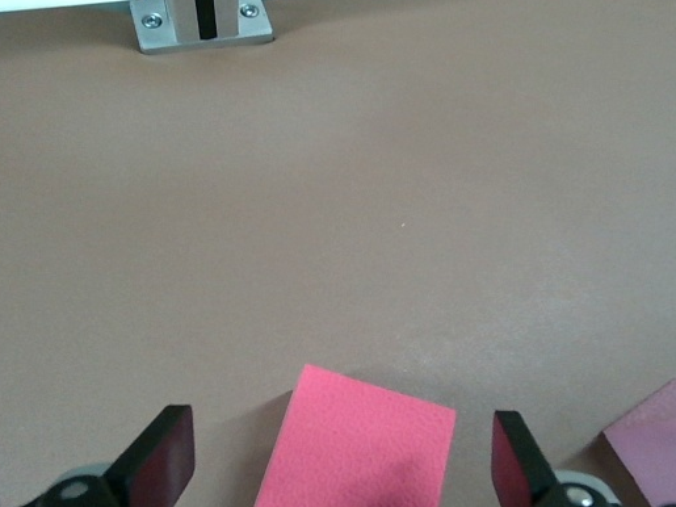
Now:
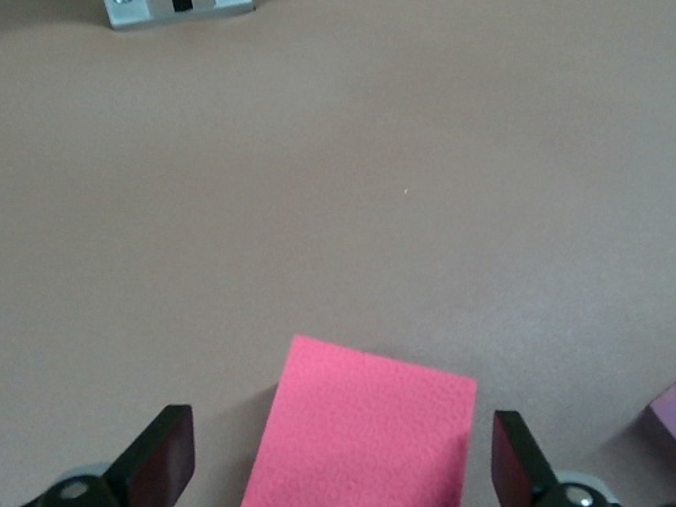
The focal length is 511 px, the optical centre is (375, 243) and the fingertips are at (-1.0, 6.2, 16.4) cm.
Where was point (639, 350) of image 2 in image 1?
[599, 381]
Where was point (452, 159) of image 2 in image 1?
[446, 197]
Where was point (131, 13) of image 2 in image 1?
[160, 39]
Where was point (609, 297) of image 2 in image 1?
[577, 332]
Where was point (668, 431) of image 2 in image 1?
[617, 455]
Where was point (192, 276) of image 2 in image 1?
[203, 293]
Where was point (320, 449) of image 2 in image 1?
[323, 464]
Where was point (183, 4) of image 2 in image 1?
[208, 32]
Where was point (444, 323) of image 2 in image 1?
[429, 349]
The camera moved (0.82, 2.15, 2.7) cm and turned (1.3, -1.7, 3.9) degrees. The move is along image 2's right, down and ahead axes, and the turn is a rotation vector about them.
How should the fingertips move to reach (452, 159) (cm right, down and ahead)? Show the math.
Match in image 1: (446, 197)
Lens distortion: small
Without the rotation = (446, 197) rotated by (-1.3, 1.7, -3.9) degrees = (458, 203)
Disparity in y = 203 − 159 = 44 px
Pixels from centre = 203 − 243 = -40 px
Depth = (focal length × move down − pixels from centre × move ahead) ÷ disparity = (511 × 2.15 − (-40) × 2.7) ÷ 44 = (1098.65 − (-108)) ÷ 44 = 1206.65 ÷ 44 = 27.4 cm
Right of the camera = (x − centre x) × depth ÷ focal length = (452 − 375) × 27.4 ÷ 511 = 4.1 cm
Down from the camera = (y − centre y) × depth ÷ focal length = (159 − 243) × 27.4 ÷ 511 = -4.5 cm
Offset = (right, down, depth) − fingertips = (4.1, -4.5, 27.4) − (-1.0, 6.2, 16.4) = (5.1, -10.7, 11.0) cm
Would the fingertips close on that exact spot? no
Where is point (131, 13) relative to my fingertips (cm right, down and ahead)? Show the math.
Match in image 1: (160, 39)
Lens distortion: small
Without the rotation = (160, 39) rotated by (-1.3, 1.7, -3.9) degrees = (167, 69)
Disparity in y = 69 − 13 = 56 px
Pixels from centre = 69 − 243 = -174 px
Depth = (focal length × move down − pixels from centre × move ahead) ÷ disparity = (511 × 2.15 − (-174) × 2.7) ÷ 56 = (1098.65 − (-469.8)) ÷ 56 = 1568.45 ÷ 56 = 28.0 cm
Right of the camera ≈ -13.5 cm
Down from the camera ≈ -12.7 cm
Offset = (right, down, depth) − fingertips = (-13.5, -12.7, 28.0) − (-1.0, 6.2, 16.4) = (-12.5, -18.9, 11.6) cm
Would the fingertips close on that exact spot? no
